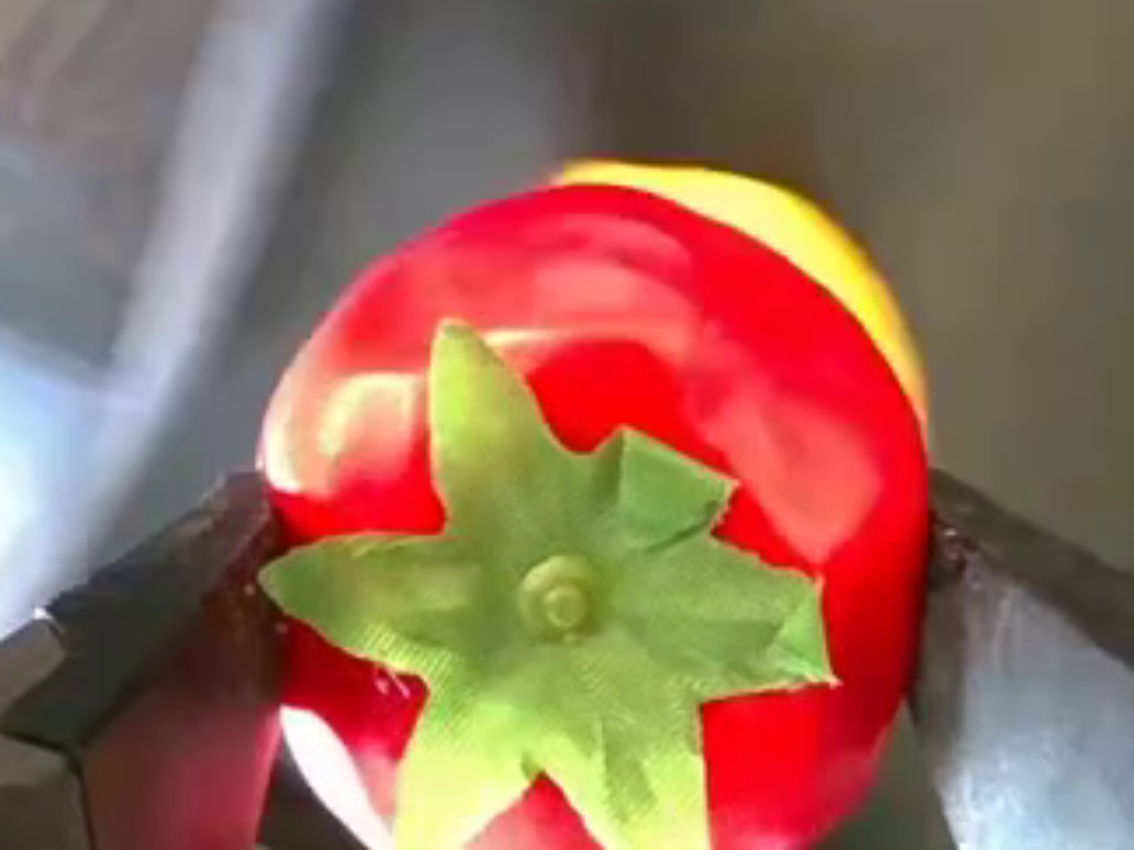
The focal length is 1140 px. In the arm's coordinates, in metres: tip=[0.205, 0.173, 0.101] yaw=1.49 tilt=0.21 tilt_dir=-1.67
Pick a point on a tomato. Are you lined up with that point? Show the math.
Tomato: at (568, 610)
Spot straight below the gripper: (591, 531)
Gap right in the picture: about 0.000 m
Gap up in the picture: about 0.007 m (measured in the arm's xy plane; from this camera angle, the point appears below the landing spot)
Picture right, in the arm's axes = (cos(yaw), sin(yaw)) = (cos(1.49), sin(1.49)) = (0.081, 0.997)
Picture up, in the arm's axes = (-sin(yaw), cos(yaw)) = (-0.997, 0.081)
Move = gap right * picture right + gap up * picture up = 0.000 * (0.081, 0.997) + 0.007 * (-0.997, 0.081) = (-0.007, 0.001) m
Target = tip + move = (0.205, 0.173) + (-0.007, 0.001) = (0.198, 0.174) m
Distance to move = sqrt((-0.007)^2 + 0.001^2) = 0.007 m
Lined up (within 0.02 m)? 0.007 < 0.02, so yes
